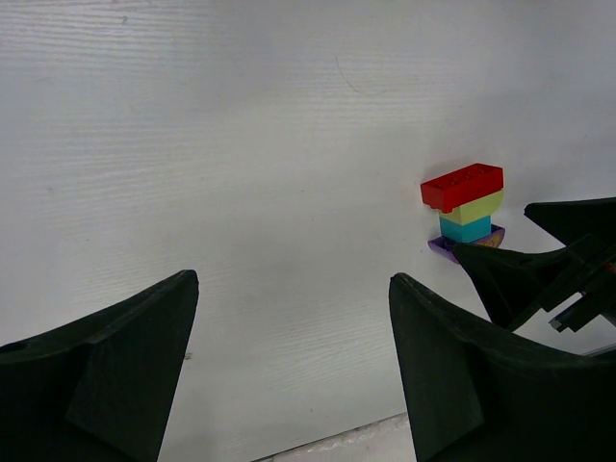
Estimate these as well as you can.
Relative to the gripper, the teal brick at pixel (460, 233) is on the right.
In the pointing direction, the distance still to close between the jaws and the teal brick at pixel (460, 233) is 0.132 m.
